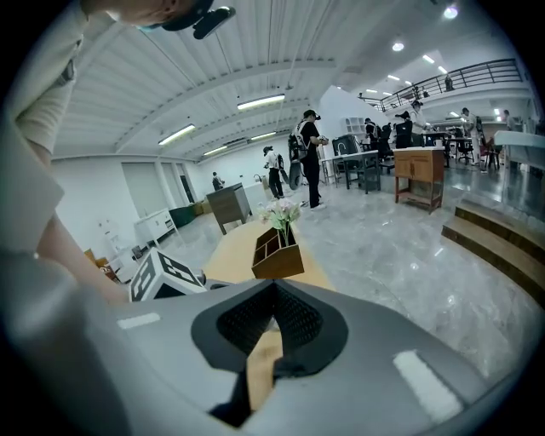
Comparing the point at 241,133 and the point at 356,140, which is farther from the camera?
the point at 241,133

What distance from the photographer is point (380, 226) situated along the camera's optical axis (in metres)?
1.170

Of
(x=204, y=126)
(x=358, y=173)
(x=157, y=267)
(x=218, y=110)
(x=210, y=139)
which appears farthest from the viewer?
(x=210, y=139)

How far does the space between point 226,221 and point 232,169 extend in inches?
133.20

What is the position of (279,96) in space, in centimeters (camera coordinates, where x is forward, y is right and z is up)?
(234.1, 13.0, 277.5)

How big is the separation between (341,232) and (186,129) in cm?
394.8

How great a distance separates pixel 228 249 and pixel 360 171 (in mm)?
2677

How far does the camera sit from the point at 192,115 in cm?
244.6

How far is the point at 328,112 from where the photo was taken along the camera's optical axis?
325.7cm

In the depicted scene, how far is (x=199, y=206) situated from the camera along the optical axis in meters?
4.617

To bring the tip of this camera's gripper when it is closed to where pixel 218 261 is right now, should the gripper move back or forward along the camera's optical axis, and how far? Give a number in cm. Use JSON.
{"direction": "forward", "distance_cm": 47.9}

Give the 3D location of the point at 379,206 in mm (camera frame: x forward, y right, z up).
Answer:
(1540, 1508, 140)

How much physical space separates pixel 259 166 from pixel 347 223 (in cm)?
416.0

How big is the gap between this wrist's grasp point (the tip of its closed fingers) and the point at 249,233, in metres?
0.724

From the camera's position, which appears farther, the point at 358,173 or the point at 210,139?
the point at 210,139

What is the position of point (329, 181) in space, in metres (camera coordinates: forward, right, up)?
(3.810, 1.738, 1.090)

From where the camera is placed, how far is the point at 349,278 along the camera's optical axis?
2.550 feet

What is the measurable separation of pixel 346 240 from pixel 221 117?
4.405 metres

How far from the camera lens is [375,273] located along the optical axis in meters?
0.725

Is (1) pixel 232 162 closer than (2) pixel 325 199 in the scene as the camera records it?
No

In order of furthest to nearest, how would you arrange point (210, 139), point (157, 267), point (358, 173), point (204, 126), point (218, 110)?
point (210, 139)
point (204, 126)
point (218, 110)
point (358, 173)
point (157, 267)

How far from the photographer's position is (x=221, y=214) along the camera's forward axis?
6.461 feet

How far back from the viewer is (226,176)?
474.0 centimetres

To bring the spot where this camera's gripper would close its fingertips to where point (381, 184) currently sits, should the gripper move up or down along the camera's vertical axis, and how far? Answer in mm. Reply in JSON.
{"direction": "up", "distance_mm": 659}

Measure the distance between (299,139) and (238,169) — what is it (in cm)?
364.5

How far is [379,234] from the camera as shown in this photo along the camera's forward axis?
1060 mm

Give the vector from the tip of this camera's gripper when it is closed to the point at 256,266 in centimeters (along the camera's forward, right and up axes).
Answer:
(27.1, -4.6, -10.0)
